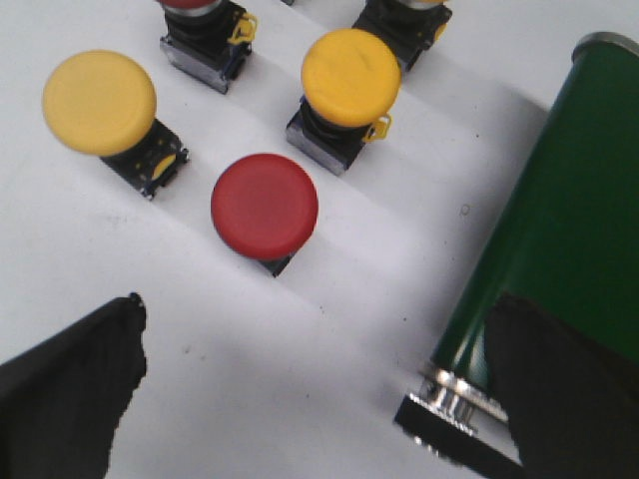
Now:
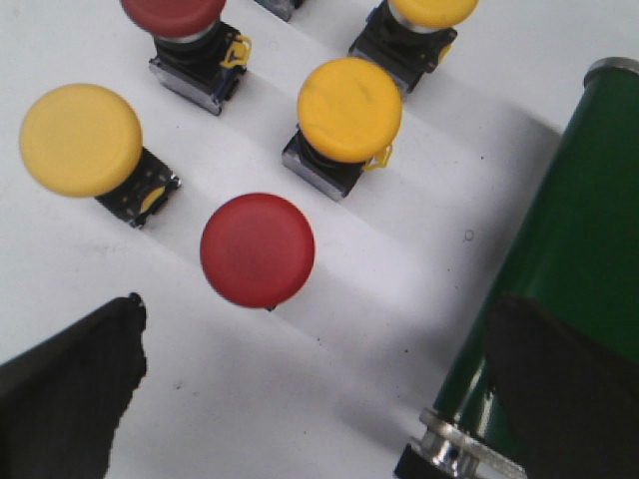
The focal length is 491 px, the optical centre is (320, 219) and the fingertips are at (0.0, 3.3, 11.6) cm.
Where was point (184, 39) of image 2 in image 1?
[193, 11]
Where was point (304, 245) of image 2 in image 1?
[308, 202]
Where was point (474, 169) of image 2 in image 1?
[470, 146]
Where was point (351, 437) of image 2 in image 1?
[352, 401]
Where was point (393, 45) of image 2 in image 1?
[392, 23]
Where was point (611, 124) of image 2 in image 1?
[596, 94]
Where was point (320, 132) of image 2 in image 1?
[323, 97]
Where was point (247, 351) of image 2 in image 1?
[252, 318]
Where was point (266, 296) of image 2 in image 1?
[272, 248]
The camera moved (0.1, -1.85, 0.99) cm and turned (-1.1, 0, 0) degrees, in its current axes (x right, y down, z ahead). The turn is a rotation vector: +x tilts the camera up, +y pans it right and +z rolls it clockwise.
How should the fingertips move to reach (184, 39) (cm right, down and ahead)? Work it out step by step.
Same point in image 1: (193, 11)
Lens distortion: small
Corrected for the turn = (193, 11) rotated by (1.1, 0, 0) degrees = (192, 0)
Parallax in y = 0 - 39 = -39 px
Pixels from centre = 0 - 219 = -219 px
Depth = (focal length × move down - pixels from centre × move ahead) / parallax = (491 × (-1.85) - (-219) × 0.99) / (-39) = (-908.35 - (-216.81)) / (-39) = -691.54 / (-39) = 17.7 cm
Right of the camera = (x - centre x) × depth / focal length = (184 - 320) × 17.7 / 491 = -4.9 cm
Down from the camera = (y - centre y) × depth / focal length = (39 - 219) × 17.7 / 491 = -6.5 cm
Offset = (right, down, depth) - fingertips = (-4.9, -6.5, 17.7) - (0.0, 3.3, 11.6) = (-4.9, -9.8, 6.1) cm
Between the fingers? no
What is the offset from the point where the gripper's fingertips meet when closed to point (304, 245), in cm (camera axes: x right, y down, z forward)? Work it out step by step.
Same point in image 1: (308, 202)
Lens distortion: small
Corrected for the turn = (308, 202) rotated by (1.1, 0, 0) degrees = (308, 193)
Parallax in y = 193 - 245 = -52 px
Pixels from centre = 193 - 219 = -26 px
Depth = (focal length × move down - pixels from centre × move ahead) / parallax = (491 × (-1.85) - (-26) × 0.99) / (-52) = (-908.35 - (-25.74)) / (-52) = -882.61 / (-52) = 17.0 cm
Right of the camera = (x - centre x) × depth / focal length = (304 - 320) × 17.0 / 491 = -0.6 cm
Down from the camera = (y - centre y) × depth / focal length = (245 - 219) × 17.0 / 491 = 0.9 cm
Offset = (right, down, depth) - fingertips = (-0.6, 0.9, 17.0) - (0.0, 3.3, 11.6) = (-0.6, -2.4, 5.4) cm
Between the fingers? no
